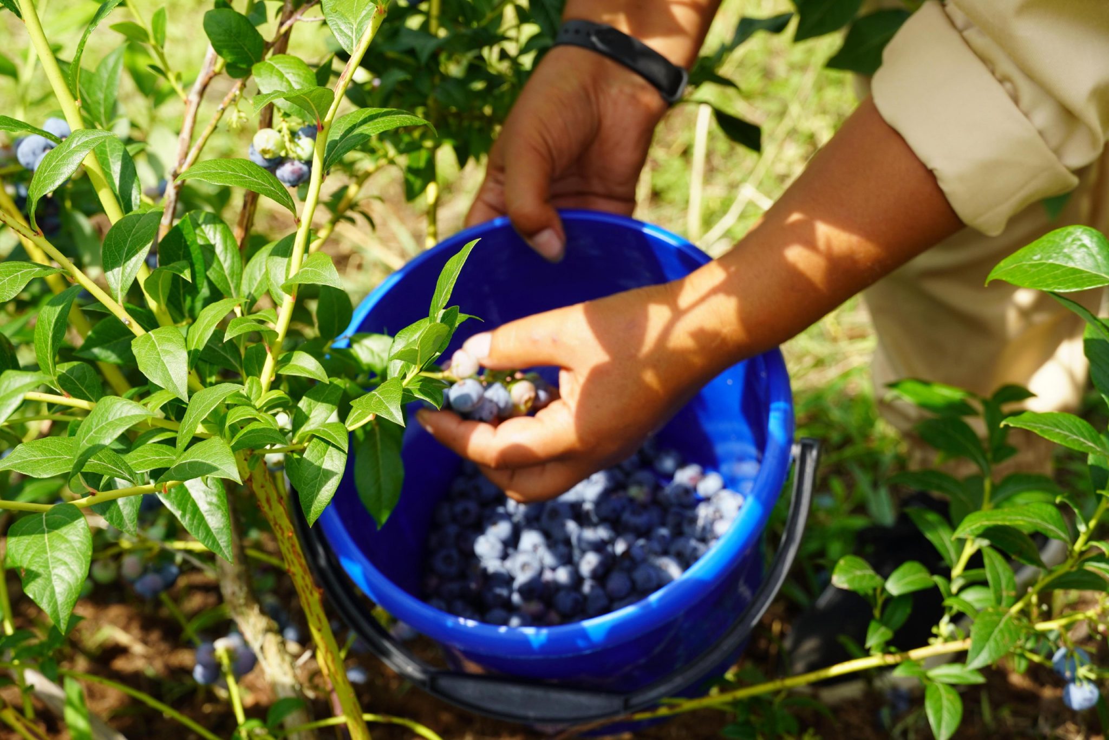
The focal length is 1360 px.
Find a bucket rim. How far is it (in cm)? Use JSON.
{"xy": [631, 612], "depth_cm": 71.7}
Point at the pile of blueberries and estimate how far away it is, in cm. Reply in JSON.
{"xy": [573, 541], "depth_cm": 93.3}
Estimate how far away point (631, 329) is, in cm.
74.0
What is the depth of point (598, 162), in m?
0.91
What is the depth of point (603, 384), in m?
0.74
